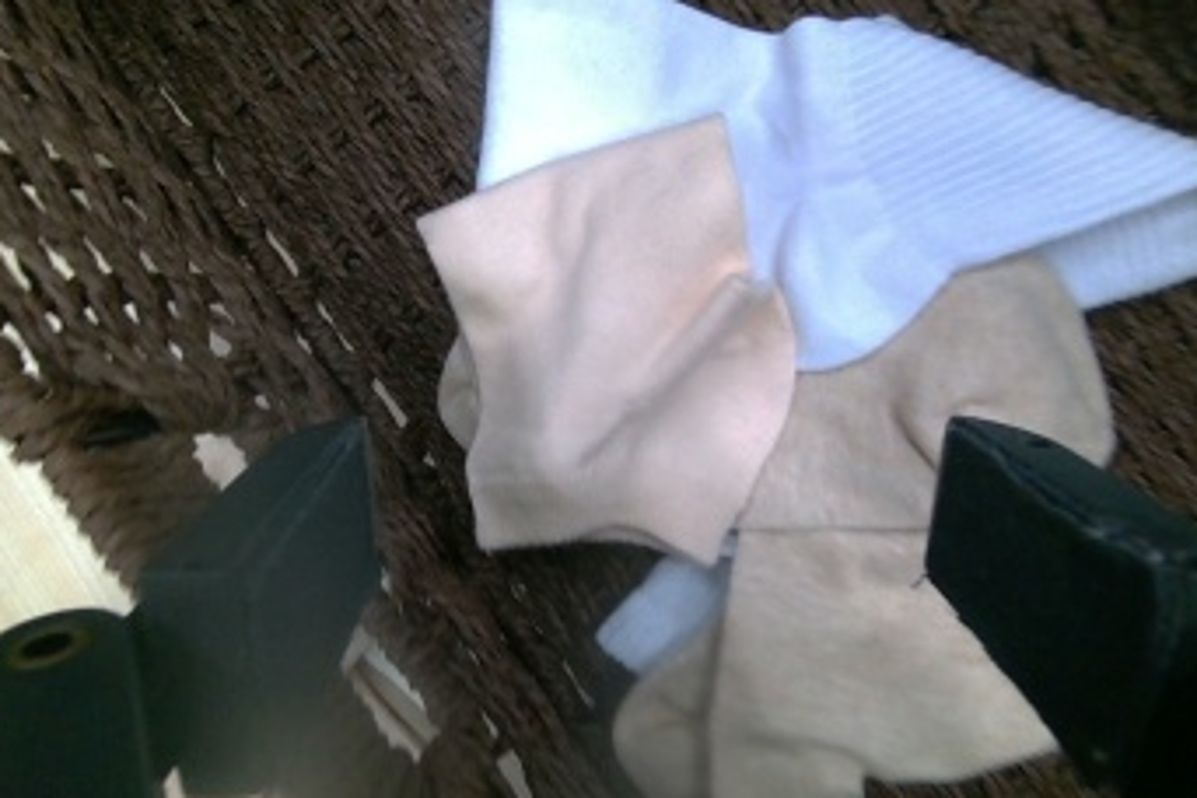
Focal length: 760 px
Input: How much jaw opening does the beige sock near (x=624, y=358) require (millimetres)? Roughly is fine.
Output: 94
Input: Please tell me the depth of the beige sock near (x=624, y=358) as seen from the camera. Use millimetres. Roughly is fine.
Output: 177
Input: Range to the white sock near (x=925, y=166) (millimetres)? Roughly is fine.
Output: 183
